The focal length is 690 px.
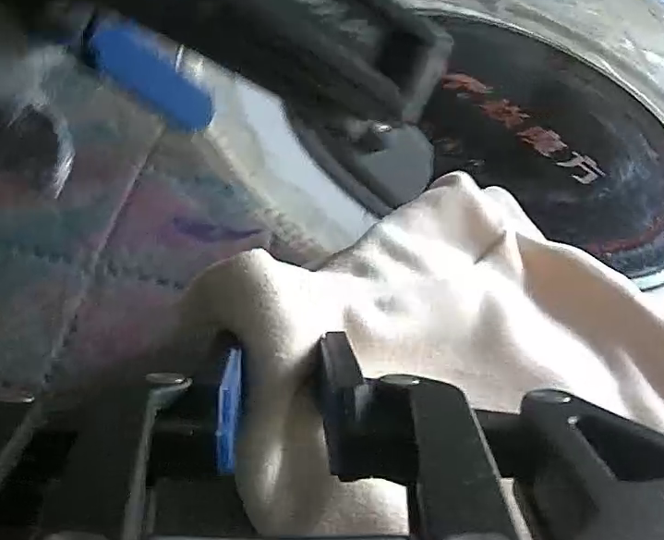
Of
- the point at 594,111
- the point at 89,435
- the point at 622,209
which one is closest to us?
the point at 89,435

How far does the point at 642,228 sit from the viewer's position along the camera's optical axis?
29.8cm

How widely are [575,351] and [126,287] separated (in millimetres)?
143

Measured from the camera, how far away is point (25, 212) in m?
0.221

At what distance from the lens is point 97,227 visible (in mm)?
224

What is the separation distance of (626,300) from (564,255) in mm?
27

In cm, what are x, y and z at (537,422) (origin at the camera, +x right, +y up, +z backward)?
(2.7, -2.1, -8.7)

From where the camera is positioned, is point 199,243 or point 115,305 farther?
point 199,243

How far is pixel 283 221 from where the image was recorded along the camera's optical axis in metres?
0.248

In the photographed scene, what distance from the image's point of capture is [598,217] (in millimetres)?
296

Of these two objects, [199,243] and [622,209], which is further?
[622,209]

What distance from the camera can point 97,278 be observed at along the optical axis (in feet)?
0.684

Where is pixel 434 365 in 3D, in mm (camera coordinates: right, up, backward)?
(25, -24, -168)

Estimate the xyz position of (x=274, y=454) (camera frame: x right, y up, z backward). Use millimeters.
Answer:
(-11, -36, -130)

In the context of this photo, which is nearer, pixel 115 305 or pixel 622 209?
pixel 115 305

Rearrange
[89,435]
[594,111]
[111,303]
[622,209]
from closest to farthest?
[89,435] → [111,303] → [622,209] → [594,111]

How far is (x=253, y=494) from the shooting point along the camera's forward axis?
0.129 m

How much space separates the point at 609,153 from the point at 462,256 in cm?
16.1

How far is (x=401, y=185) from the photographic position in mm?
281

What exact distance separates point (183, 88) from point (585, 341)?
0.161 meters

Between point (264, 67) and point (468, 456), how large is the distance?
0.251 feet

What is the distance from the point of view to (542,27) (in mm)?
428

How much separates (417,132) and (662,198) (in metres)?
0.132
